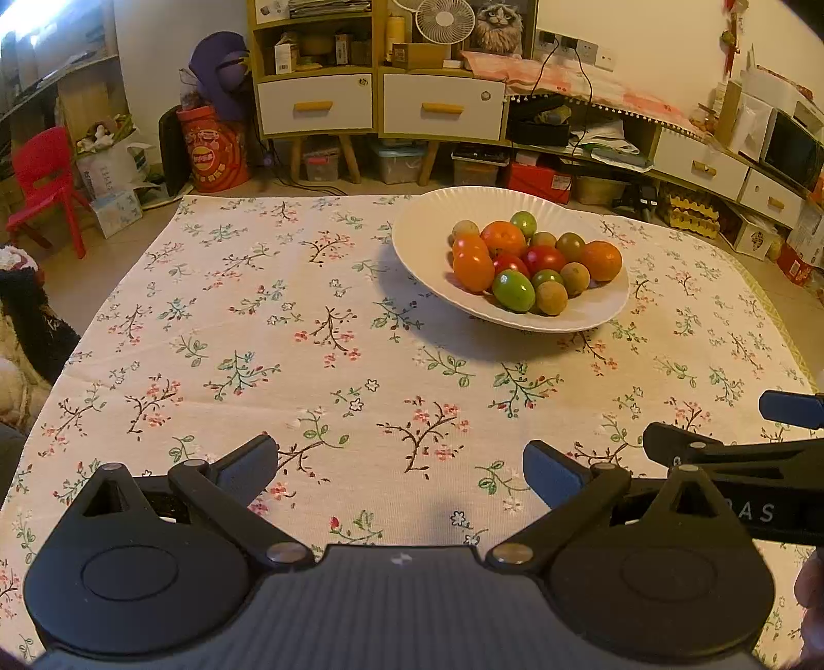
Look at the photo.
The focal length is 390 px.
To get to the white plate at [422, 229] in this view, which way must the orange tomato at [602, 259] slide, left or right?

left

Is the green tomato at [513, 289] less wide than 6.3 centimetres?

yes

